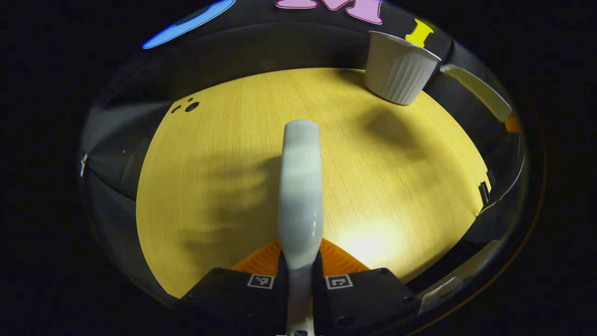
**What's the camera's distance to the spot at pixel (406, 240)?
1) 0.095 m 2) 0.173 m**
2

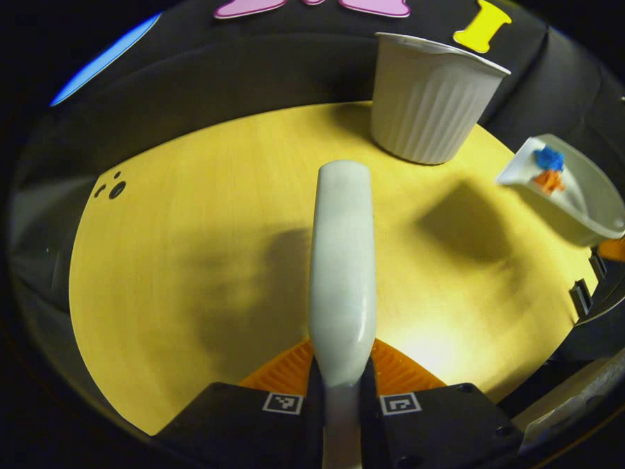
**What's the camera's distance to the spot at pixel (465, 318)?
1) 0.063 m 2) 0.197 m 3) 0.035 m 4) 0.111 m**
2

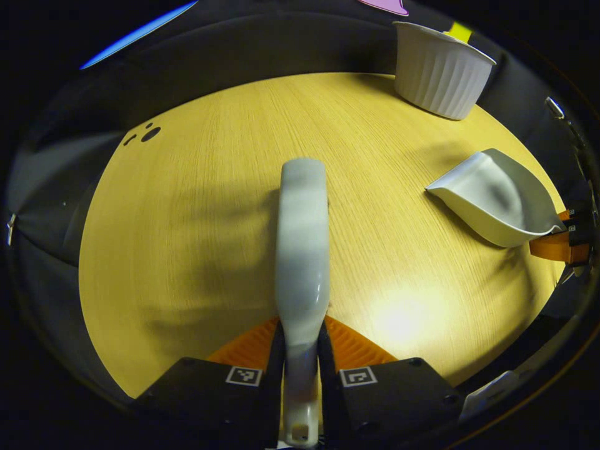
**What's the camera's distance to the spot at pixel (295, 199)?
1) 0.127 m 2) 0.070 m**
1

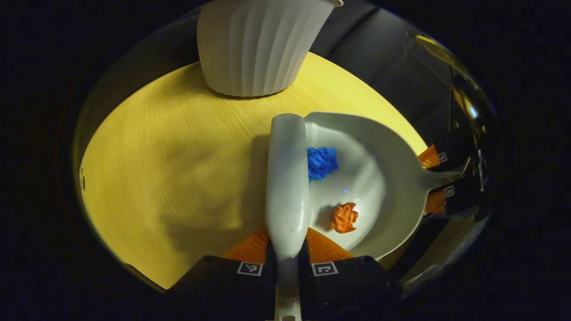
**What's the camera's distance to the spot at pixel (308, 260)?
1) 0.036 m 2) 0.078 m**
2

